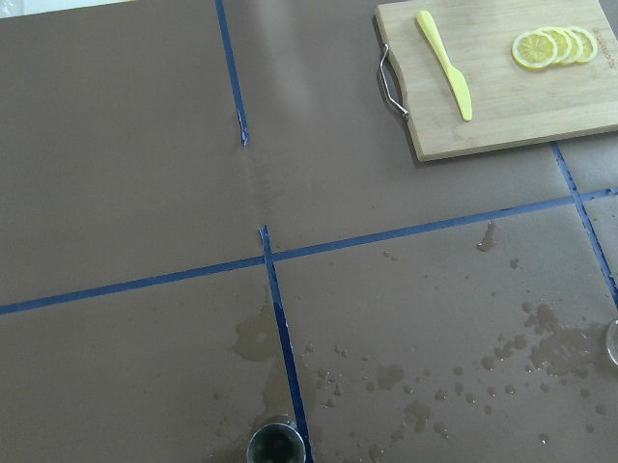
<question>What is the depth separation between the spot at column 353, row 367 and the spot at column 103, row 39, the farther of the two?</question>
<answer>106 millimetres</answer>
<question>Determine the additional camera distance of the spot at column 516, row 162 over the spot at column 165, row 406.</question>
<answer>107 millimetres</answer>
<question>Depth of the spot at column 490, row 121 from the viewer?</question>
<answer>582 millimetres</answer>
